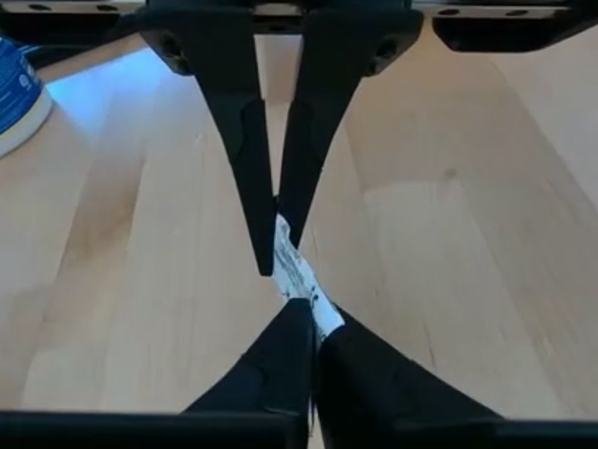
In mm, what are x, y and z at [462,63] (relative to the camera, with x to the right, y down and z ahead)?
(100, -98, 301)

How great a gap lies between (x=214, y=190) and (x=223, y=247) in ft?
0.158

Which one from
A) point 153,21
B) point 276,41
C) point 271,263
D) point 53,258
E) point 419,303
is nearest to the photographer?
point 153,21

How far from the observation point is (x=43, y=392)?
22.4 cm

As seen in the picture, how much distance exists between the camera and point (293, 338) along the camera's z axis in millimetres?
83

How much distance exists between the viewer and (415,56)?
1.047 feet

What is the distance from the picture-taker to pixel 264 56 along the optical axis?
37.5cm

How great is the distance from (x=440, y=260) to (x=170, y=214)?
15.8 cm

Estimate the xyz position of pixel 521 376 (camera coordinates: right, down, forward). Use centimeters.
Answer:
(8.0, 5.5, 17.6)

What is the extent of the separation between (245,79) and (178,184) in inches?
7.30

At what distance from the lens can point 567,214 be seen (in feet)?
0.700

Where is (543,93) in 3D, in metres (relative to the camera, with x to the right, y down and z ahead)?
(0.131, -0.070, 0.266)

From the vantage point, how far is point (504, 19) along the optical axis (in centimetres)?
16.0

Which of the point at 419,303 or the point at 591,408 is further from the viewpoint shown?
the point at 419,303

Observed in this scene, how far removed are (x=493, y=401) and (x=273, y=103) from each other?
232 mm

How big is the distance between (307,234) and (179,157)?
12.4 centimetres

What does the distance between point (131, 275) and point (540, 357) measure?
0.201 meters

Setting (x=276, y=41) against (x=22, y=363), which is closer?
(x=22, y=363)

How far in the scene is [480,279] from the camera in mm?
204

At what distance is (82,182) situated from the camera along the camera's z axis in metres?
0.333

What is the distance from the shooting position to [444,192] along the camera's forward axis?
23.9cm

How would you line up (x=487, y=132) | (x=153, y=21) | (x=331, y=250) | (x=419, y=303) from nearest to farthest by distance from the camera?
(x=153, y=21) < (x=419, y=303) < (x=331, y=250) < (x=487, y=132)

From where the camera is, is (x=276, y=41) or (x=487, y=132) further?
(x=276, y=41)
